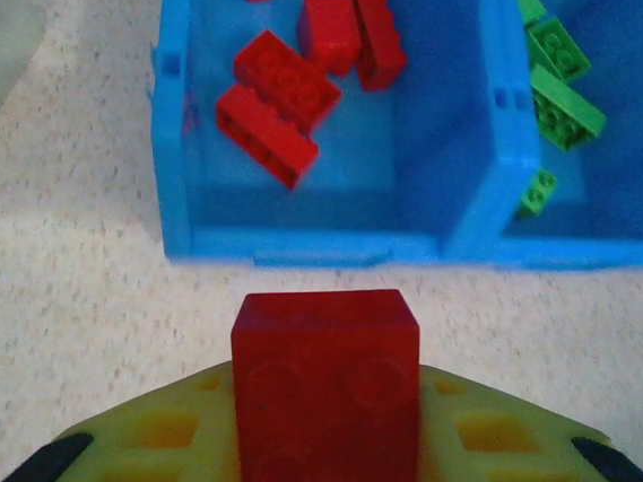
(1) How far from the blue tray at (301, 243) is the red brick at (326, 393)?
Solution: 0.151 meters
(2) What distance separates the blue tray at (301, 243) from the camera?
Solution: 0.219 meters
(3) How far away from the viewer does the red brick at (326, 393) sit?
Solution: 0.070 meters
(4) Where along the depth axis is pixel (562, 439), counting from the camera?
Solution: 0.062 meters
